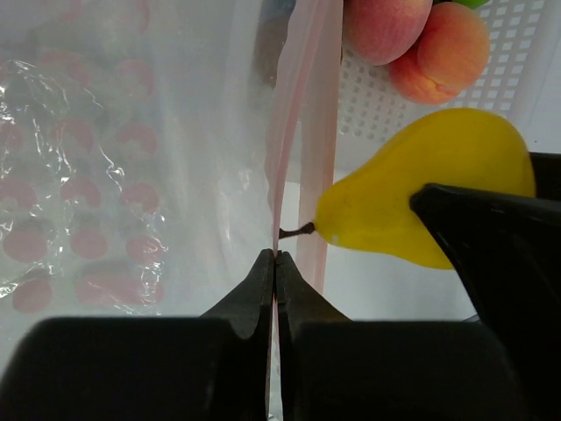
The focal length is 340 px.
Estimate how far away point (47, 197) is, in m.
0.260
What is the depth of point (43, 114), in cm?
24.2
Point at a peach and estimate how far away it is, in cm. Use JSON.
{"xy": [444, 61], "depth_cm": 26.8}
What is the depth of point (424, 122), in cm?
13.6
